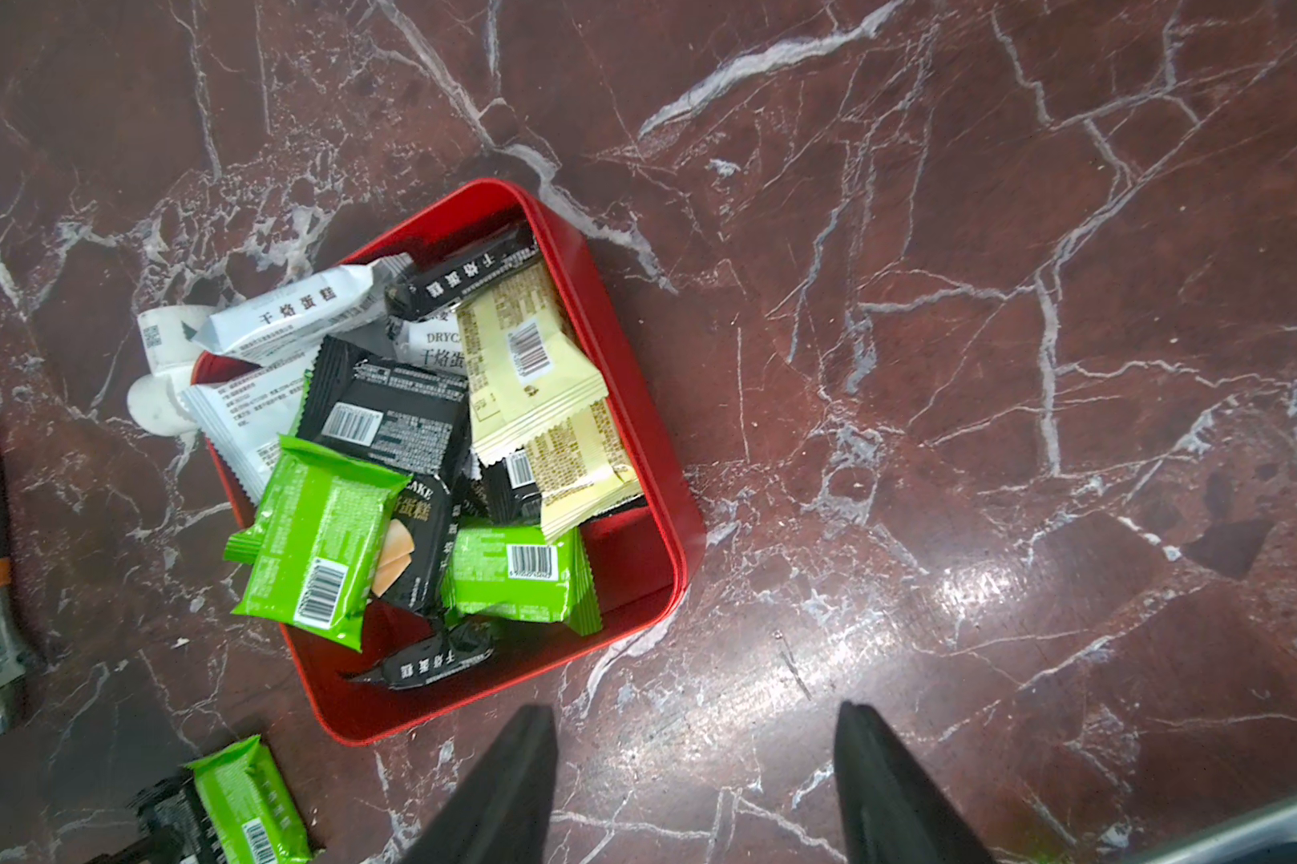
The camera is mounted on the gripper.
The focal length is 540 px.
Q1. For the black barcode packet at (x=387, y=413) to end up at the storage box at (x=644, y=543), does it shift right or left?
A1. right

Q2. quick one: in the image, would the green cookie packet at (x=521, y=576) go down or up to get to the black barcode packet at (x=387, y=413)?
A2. up

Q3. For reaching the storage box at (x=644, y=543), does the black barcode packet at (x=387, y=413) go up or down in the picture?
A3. down

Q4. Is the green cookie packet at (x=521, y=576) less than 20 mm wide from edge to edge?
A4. no

